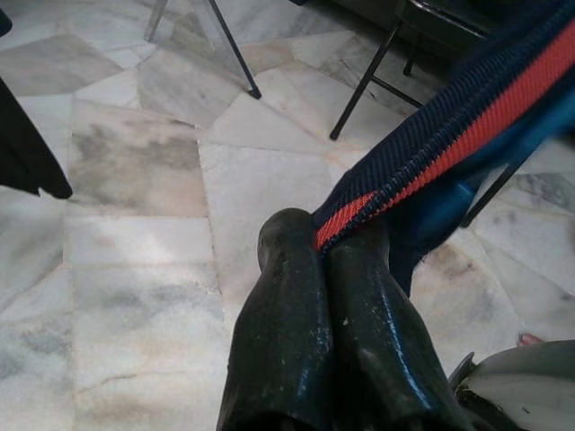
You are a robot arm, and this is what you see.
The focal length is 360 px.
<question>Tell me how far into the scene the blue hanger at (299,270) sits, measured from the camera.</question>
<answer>Blue hanger not visible</answer>
